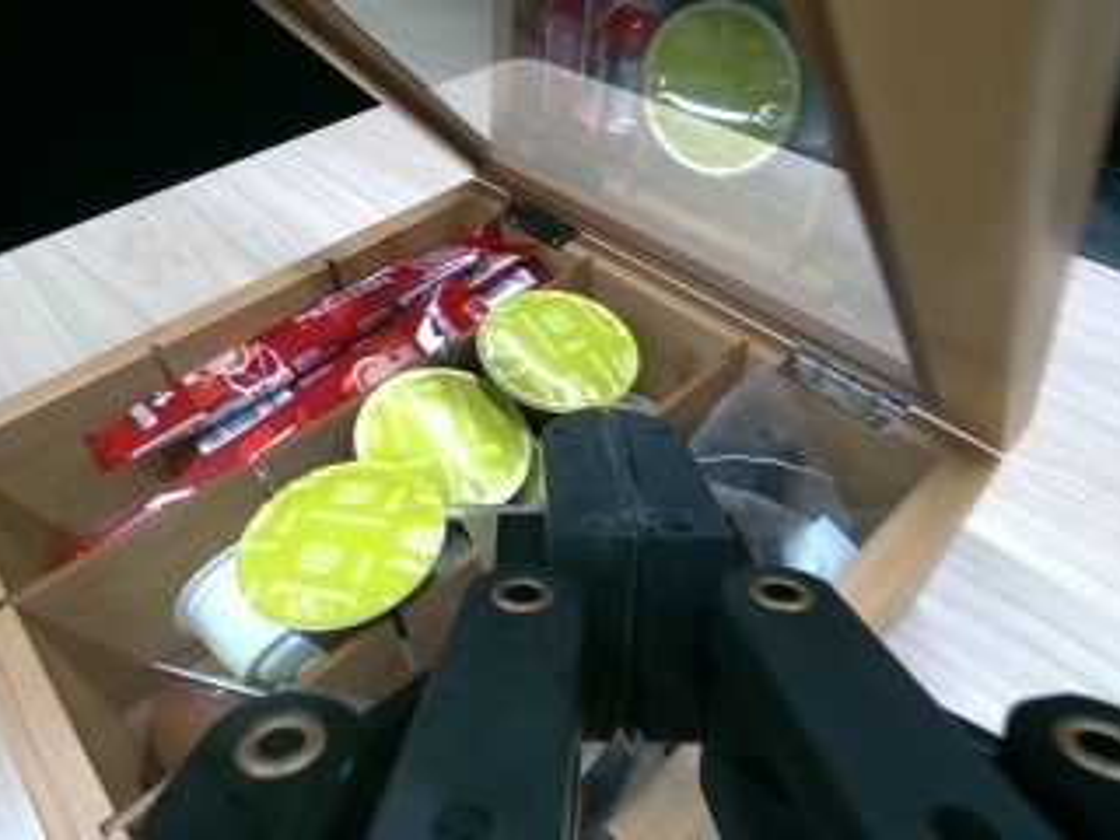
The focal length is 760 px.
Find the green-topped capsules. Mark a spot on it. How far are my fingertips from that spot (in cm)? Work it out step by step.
Where the fingertips would meet: pixel (597, 463), depth ~ 11.2 cm
Green-topped capsules: pixel (442, 435), depth ~ 22.8 cm
Forward = object depth - fingertip depth = 22.8 - 11.2 = 11.6 cm
Right of the fingertips ~ -3.7 cm
Down from the fingertips ~ -0.2 cm
Distance = sqrt(forward**2 + right**2 + down**2) = sqrt(11.6**2 + (-3.7)**2 + (-0.2)**2) = 12.2 cm
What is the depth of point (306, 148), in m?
0.512
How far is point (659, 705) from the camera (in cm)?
8.2
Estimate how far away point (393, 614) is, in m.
0.180
